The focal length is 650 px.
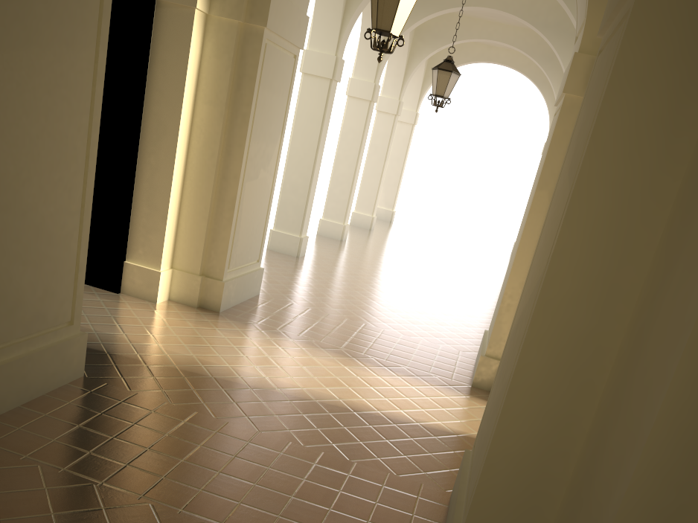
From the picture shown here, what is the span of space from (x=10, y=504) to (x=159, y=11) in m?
6.11

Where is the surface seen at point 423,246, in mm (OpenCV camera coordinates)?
(2289, -438, 20398)

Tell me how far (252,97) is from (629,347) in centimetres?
631

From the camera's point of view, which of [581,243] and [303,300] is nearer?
[581,243]

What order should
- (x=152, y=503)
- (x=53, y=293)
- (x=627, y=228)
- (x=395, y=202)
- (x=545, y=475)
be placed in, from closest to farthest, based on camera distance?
(x=627, y=228) → (x=545, y=475) → (x=152, y=503) → (x=53, y=293) → (x=395, y=202)

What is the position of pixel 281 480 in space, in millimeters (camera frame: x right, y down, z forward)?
(-524, 1689, 4865)

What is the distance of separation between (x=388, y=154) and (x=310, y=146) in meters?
7.76

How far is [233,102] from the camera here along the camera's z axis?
8499 mm

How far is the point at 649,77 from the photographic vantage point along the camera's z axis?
3.28 metres

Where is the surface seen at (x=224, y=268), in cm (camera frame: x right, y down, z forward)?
(-166, 11, 881)

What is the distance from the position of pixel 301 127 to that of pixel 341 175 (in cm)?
394

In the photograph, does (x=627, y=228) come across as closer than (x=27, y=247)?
Yes

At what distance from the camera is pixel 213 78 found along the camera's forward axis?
8.42m

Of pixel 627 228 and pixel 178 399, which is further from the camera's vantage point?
pixel 178 399

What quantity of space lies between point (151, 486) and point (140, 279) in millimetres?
4599

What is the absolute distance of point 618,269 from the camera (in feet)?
11.2

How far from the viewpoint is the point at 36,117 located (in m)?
4.81

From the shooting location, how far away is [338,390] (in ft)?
23.0

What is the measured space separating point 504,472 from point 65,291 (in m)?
3.90

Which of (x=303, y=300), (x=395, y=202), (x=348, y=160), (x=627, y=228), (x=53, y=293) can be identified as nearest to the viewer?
(x=627, y=228)

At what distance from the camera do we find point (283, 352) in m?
7.84

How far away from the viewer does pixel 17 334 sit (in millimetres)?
5039

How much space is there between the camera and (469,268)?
18209 millimetres
